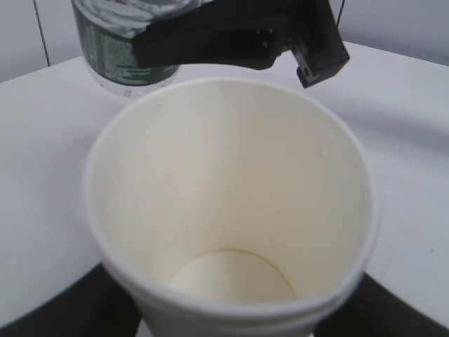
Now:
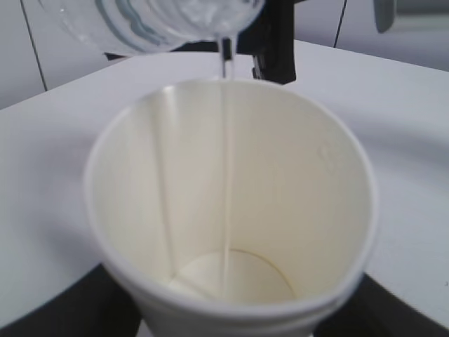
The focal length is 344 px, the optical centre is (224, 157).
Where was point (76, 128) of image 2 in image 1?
[78, 103]
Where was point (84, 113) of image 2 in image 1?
[87, 89]
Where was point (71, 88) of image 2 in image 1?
[75, 65]
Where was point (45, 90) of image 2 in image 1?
[48, 65]
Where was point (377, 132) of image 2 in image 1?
[380, 121]
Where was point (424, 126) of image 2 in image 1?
[427, 118]
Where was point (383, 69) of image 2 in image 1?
[388, 62]
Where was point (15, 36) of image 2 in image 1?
[20, 9]
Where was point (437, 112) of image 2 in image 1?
[440, 106]
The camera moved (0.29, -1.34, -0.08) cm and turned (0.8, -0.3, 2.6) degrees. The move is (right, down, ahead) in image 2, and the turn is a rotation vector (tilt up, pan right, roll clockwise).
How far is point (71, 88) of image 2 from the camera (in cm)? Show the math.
In image 1: (75, 65)
Lens distortion: small
Without the rotation = (75, 65) rotated by (-0.8, 0.3, -2.6) degrees = (74, 77)
Parallax in y = 77 − 88 = -11 px
Pixels from centre = 77 − 157 = -80 px
Depth = (focal length × move down − pixels from centre × move ahead) / parallax = (344 × (-1.34) − (-80) × (-0.08)) / (-11) = (-460.96 − 6.4) / (-11) = -467.36 / (-11) = 42.5 cm
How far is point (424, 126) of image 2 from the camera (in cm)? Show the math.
In image 1: (427, 118)
Lens distortion: small
Without the rotation = (427, 118) rotated by (-0.8, 0.3, -2.6) degrees = (427, 114)
Parallax in y = 114 − 126 = -12 px
Pixels from centre = 114 − 157 = -43 px
Depth = (focal length × move down − pixels from centre × move ahead) / parallax = (344 × (-1.34) − (-43) × (-0.08)) / (-12) = (-460.96 − 3.44) / (-12) = -464.4 / (-12) = 38.7 cm
